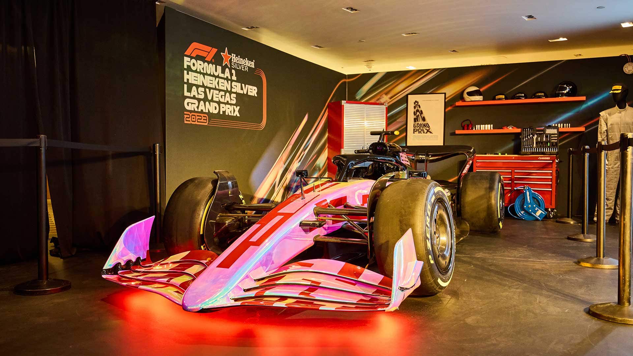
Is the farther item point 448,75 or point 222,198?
point 448,75

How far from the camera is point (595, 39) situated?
24.7 ft

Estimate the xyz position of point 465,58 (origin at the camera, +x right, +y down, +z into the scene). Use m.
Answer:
(2.97, -2.39, 9.09)

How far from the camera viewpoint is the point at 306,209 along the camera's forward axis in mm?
3014

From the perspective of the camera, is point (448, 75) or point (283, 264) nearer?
point (283, 264)

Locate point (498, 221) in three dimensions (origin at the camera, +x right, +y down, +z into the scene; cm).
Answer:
(217, 52, 545)

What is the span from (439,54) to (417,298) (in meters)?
6.79

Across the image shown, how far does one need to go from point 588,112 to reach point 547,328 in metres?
7.24

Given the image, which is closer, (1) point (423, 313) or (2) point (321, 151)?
(1) point (423, 313)

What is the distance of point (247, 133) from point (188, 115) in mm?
1348

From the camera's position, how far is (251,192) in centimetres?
734

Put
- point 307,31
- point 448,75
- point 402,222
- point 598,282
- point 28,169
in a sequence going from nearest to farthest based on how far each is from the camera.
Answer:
1. point 402,222
2. point 598,282
3. point 28,169
4. point 307,31
5. point 448,75

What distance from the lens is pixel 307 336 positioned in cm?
227

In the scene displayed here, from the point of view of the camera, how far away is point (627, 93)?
25.5 feet

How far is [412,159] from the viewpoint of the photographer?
5902 millimetres

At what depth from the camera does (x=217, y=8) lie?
5.86 meters

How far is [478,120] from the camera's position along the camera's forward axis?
911 centimetres

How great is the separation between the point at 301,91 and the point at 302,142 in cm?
97

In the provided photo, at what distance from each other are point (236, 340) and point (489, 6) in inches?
210

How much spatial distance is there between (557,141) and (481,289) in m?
5.71

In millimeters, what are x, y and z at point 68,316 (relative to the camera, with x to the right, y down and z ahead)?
(-1422, 798, 2619)

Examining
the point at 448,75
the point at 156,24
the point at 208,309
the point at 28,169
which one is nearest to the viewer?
the point at 208,309

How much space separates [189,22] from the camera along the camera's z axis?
5.97 m
